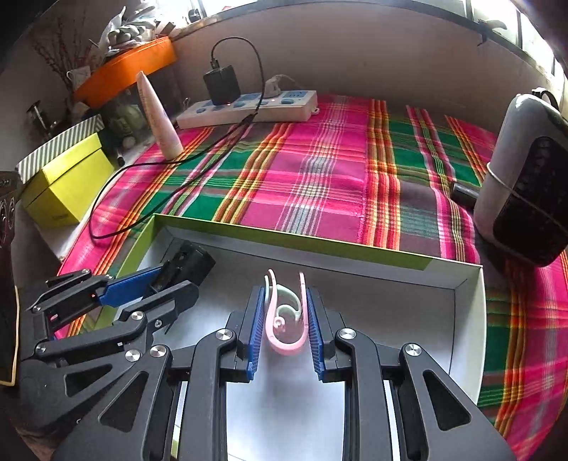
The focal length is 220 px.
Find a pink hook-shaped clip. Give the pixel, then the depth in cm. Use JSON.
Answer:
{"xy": [283, 346], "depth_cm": 10.0}

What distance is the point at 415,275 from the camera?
11.6cm

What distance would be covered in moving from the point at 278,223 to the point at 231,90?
279mm

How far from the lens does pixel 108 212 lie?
24.4cm

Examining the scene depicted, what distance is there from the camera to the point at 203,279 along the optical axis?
15.5 centimetres

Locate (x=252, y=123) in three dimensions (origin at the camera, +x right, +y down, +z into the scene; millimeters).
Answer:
(-44, -171, 292)

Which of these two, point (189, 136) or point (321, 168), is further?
point (189, 136)

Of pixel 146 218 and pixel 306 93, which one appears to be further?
pixel 306 93

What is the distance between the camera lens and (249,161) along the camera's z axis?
22.9 centimetres

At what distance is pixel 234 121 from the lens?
0.997 feet

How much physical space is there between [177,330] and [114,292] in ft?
0.18

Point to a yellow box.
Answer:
(71, 188)

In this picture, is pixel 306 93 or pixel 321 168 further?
pixel 306 93

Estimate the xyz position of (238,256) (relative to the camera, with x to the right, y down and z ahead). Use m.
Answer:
(-0.033, 0.014, 0.160)

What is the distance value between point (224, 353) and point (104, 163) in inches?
17.73

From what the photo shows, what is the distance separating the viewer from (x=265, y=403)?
0.10 metres

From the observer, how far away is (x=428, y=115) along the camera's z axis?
259 millimetres

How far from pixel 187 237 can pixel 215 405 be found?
14.6cm

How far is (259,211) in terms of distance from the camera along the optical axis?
18.5 centimetres

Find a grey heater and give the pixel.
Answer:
(525, 177)
